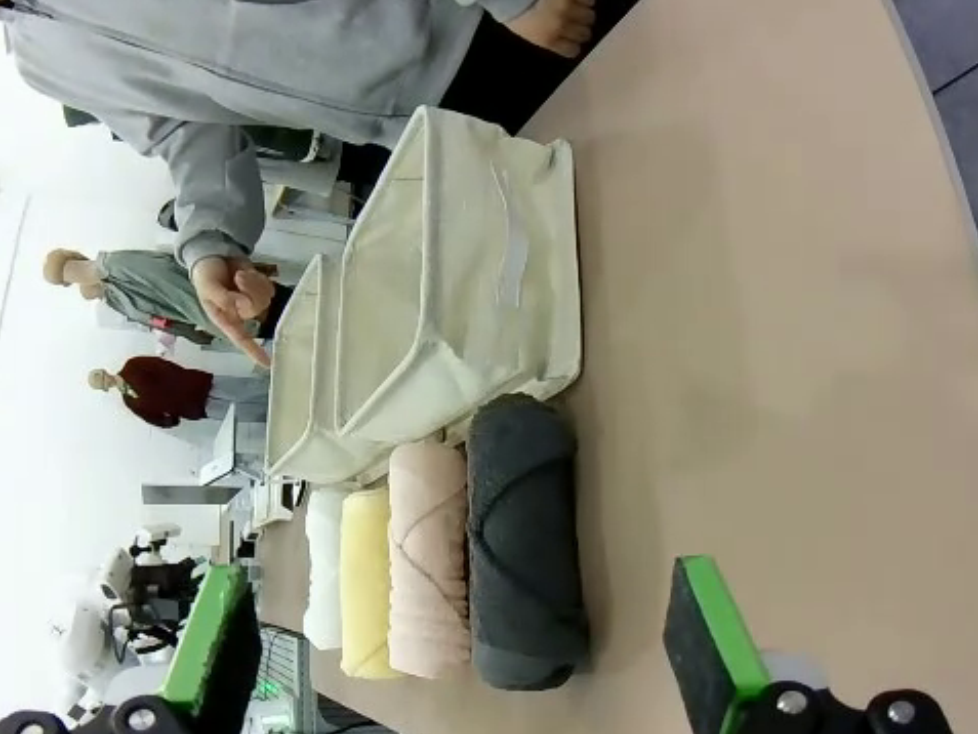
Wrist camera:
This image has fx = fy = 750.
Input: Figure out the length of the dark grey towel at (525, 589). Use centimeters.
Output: roughly 20.7 cm
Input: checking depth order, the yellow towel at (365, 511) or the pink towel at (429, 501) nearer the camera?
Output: the pink towel
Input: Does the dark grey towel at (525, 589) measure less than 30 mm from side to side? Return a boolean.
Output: false
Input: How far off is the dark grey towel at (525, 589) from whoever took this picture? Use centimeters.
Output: roughly 48.5 cm
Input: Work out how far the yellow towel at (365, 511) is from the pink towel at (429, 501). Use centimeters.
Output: roughly 16.5 cm
